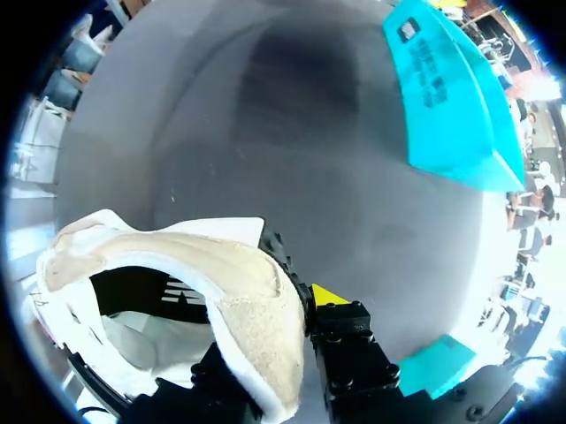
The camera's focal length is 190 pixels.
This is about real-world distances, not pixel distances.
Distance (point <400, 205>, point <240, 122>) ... 23.2cm
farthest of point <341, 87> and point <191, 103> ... point <341, 87>
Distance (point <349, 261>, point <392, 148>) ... 16.6cm
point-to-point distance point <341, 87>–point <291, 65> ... 7.5cm
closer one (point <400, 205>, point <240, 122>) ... point <240, 122>
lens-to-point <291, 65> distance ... 18.8cm
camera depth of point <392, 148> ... 22.2cm
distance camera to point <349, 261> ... 22.4cm
